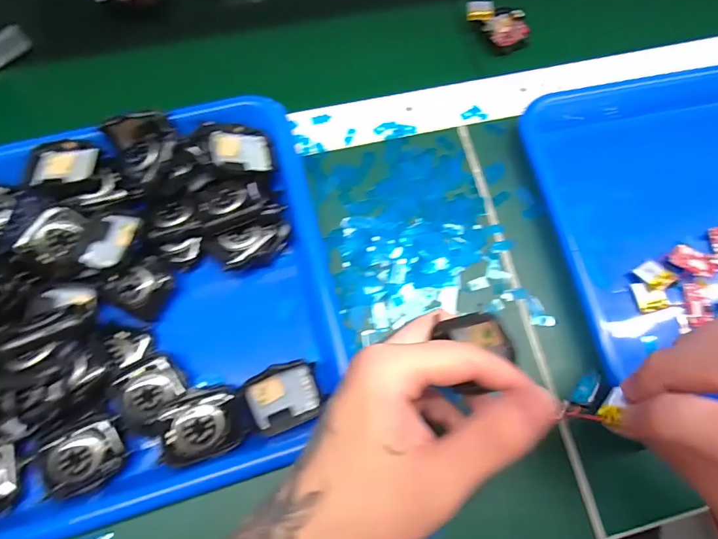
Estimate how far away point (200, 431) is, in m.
0.240
